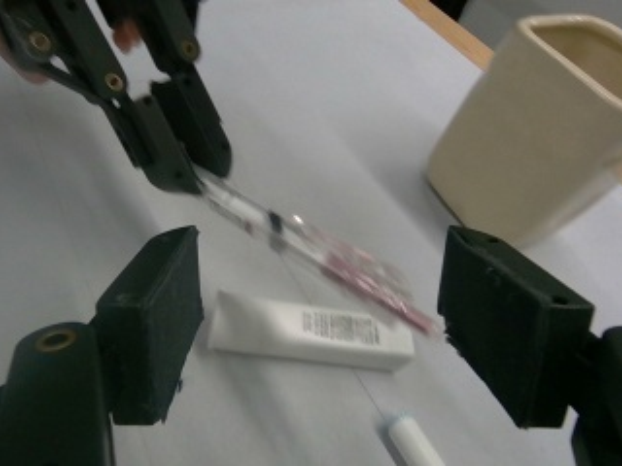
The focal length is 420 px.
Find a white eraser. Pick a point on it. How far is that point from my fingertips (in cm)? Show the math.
Where the fingertips would meet: at (316, 257), depth ≈ 11.2 cm
White eraser: at (313, 331), depth ≈ 17.7 cm
Forward = object depth - fingertip depth = 17.7 - 11.2 = 6.5 cm
Right of the fingertips ≈ 0.4 cm
Down from the fingertips ≈ 3.5 cm
Total distance = √(forward² + right² + down²) = √(6.5² + 0.4² + 3.5²) = 7.4 cm
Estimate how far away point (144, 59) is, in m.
0.300
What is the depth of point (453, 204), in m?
0.262
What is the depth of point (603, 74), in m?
0.239
